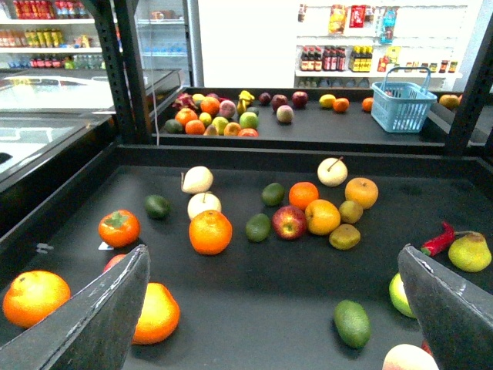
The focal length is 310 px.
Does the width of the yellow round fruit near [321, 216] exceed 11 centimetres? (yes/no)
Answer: No
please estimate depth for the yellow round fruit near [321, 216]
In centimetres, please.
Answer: About 71.6 centimetres
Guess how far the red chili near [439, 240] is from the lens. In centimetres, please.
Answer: About 69.2 centimetres
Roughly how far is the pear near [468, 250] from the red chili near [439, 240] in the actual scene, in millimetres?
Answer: About 72 millimetres
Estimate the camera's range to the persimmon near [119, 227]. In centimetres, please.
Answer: About 67.6 centimetres
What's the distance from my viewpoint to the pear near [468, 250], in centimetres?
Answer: About 62.3 centimetres
